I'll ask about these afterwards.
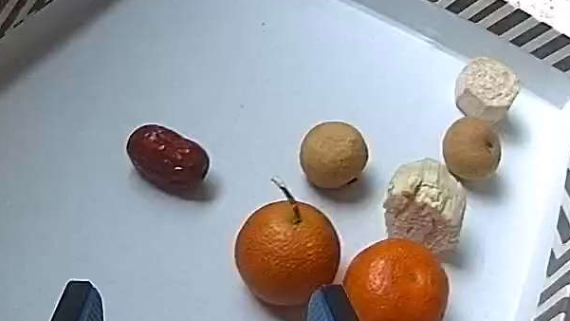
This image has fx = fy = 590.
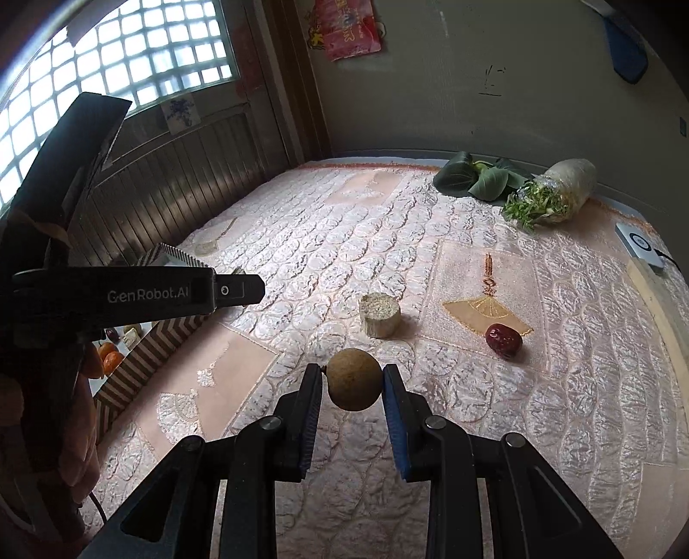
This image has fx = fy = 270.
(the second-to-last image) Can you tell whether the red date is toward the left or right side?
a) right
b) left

b) left

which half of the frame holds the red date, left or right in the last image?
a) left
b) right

b) right

